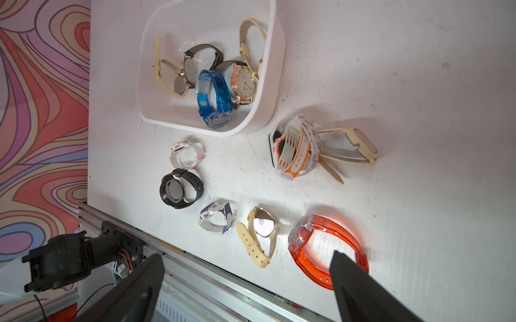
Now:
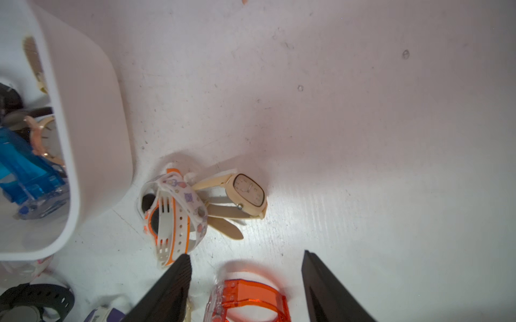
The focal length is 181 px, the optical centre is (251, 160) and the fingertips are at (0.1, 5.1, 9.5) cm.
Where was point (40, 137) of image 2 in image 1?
[236, 76]
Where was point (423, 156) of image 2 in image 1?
out of view
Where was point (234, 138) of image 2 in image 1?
[361, 102]
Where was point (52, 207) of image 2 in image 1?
[220, 124]
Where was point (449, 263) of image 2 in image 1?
out of view
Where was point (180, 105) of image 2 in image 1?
[322, 72]
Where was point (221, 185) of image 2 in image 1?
[343, 129]
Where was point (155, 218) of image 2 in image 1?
[281, 144]
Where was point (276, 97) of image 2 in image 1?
[414, 72]
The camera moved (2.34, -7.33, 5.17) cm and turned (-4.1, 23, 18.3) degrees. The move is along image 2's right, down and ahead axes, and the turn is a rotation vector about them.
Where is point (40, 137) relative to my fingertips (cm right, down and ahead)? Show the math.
Same point in image 1: (236, 76)
Lens distortion: small
With the camera's turn undone = (236, 76) rotated by (4.1, -23, -18.3) degrees = (119, 68)
Parallax in x = 119 − 40 = 79 px
Pixels from centre = 119 − 251 = -132 px
Depth = (focal length × move right − pixels from centre × move ahead) ÷ parallax = (181 × 2.34 − (-132) × 5.17) ÷ 79 = (423.54 − (-682.44)) ÷ 79 = 1105.98 ÷ 79 = 14.0 cm
Right of the camera = (x − centre x) × depth ÷ focal length = (40 − 251) × 14.0 ÷ 181 = -16.3 cm
Down from the camera = (y − centre y) × depth ÷ focal length = (137 − 160) × 14.0 ÷ 181 = -1.8 cm
From the fingertips = (right, down, depth) − fingertips = (-16.3, -1.8, 14.0) − (0.1, 5.1, 9.5) = (-16.4, -6.9, 4.5) cm
Would the fingertips close on that exact spot? no
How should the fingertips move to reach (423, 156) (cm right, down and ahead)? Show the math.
Same point in image 1: out of view, so can't triangulate
Estimated depth ≈ 14.4 cm
Right of the camera = (x − centre x) × depth ÷ focal length = (423 − 251) × 14.4 ÷ 181 = 13.7 cm
Down from the camera = (y − centre y) × depth ÷ focal length = (156 − 160) × 14.4 ÷ 181 = -0.3 cm
From the fingertips = (right, down, depth) − fingertips = (13.7, -0.3, 14.4) − (0.1, 5.1, 9.5) = (13.6, -5.4, 4.9) cm
Would the fingertips close on that exact spot? no
